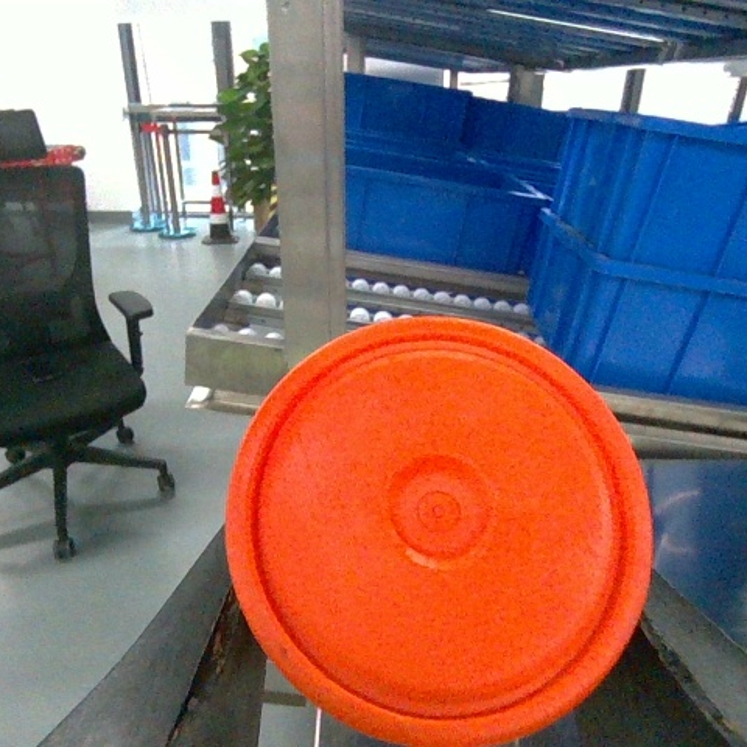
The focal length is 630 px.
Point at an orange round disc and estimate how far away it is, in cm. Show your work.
Pixel: (439, 520)
Edges: (228, 521), (651, 543)
Size in pixels = √((651 - 228)² + (543 - 521)²) = 424 px
Physical size ≈ 4.5 cm
Distance = focal length · physical size / size in pixels = 630 · 4.5 / 424 = 6.7 cm
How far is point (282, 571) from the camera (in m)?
0.07
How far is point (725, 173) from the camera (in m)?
0.68
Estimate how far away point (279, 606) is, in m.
0.07
